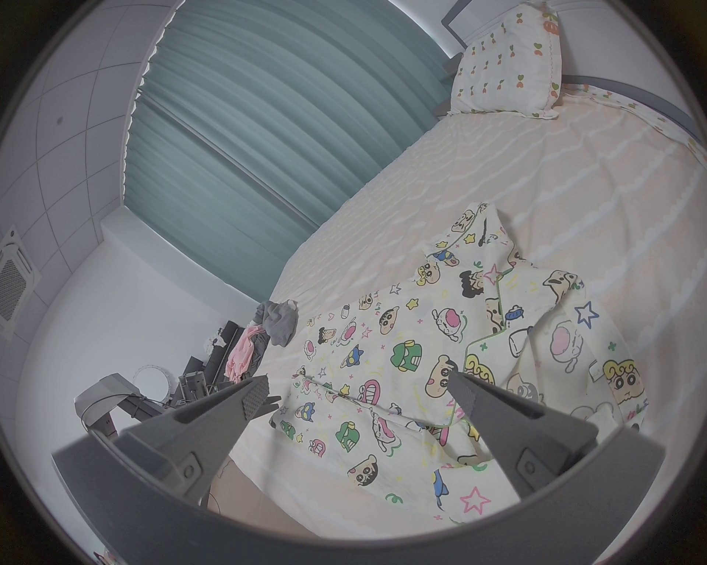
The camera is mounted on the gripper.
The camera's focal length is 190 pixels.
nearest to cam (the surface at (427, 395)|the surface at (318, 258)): The surface at (427, 395)
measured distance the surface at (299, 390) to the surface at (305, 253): 98 centimeters
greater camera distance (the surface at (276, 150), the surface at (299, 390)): The surface at (276, 150)
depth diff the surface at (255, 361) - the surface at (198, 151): -44 centimeters
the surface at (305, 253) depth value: 124 centimeters
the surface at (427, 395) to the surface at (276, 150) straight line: 172 centimeters
